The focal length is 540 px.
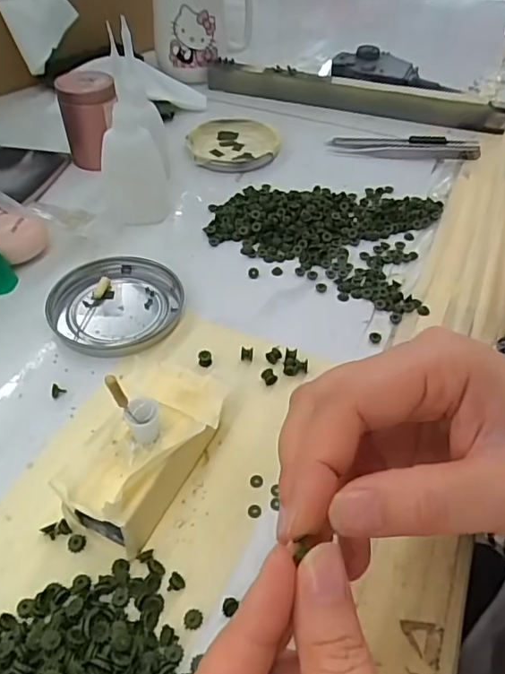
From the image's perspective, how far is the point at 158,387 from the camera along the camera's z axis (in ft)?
0.812

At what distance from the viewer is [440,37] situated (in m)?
0.915

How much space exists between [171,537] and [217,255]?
199mm

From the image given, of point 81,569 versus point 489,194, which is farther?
point 489,194

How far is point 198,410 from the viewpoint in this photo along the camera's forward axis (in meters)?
0.240

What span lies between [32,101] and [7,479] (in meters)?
0.452

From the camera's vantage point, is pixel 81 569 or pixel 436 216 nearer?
pixel 81 569

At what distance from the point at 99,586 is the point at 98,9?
59.8 centimetres

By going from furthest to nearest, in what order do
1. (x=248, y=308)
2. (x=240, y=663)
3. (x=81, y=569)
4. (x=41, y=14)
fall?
(x=41, y=14)
(x=248, y=308)
(x=81, y=569)
(x=240, y=663)

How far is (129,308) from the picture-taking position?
1.098 feet

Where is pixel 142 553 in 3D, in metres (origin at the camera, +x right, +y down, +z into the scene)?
(-0.046, 0.091, 0.226)

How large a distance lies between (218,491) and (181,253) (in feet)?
0.596

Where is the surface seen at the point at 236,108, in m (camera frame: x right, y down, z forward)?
(-0.015, -0.222, 0.524)

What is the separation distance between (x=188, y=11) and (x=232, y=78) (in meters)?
0.072

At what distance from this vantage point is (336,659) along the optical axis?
5.47 inches

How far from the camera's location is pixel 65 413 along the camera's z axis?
278 mm

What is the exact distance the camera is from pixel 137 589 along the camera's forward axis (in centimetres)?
21.4

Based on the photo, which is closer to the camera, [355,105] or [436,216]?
[436,216]

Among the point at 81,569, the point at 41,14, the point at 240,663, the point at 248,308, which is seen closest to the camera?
the point at 240,663

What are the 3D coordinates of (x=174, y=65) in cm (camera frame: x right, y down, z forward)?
(-8.1, -28.1, 55.8)

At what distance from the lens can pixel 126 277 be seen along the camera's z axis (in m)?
0.353

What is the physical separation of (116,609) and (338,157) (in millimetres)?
394

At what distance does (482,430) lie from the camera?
173mm
